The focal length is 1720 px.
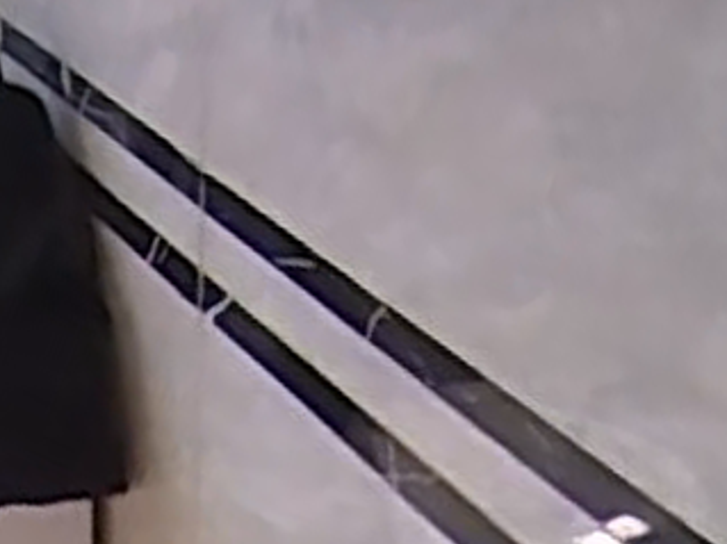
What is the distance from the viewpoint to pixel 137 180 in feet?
3.880

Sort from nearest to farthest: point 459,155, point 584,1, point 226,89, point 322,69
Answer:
point 584,1 < point 459,155 < point 322,69 < point 226,89

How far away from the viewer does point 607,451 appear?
74.1 centimetres

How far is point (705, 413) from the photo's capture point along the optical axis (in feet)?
2.246

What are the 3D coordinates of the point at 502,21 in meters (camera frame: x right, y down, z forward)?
(0.062, -0.112, 0.768)

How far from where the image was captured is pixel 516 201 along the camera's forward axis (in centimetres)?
76.8

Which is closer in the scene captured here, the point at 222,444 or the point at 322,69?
the point at 322,69

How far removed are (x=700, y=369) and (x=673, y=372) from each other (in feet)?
0.050

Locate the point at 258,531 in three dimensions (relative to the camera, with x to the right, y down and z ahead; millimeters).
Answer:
(-65, 160, 1074)

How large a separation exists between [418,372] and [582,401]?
0.479ft

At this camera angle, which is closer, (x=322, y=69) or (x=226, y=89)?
(x=322, y=69)

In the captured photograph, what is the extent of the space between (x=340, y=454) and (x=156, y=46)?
0.316 metres

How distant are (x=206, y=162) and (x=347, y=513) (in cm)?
24.5

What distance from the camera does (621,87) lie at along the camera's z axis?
2.269 ft

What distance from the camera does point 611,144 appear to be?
0.695m

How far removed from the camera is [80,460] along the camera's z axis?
128.4cm

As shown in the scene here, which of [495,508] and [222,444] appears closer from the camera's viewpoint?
[495,508]

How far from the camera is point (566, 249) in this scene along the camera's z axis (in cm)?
74.3

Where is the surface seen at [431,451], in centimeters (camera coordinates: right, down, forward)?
(3.4, 9.1, 88.2)

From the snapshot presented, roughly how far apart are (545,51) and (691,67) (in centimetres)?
8.5

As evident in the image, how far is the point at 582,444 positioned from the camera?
2.489 feet

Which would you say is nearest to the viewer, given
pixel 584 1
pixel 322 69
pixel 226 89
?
pixel 584 1

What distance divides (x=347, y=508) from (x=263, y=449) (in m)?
0.103
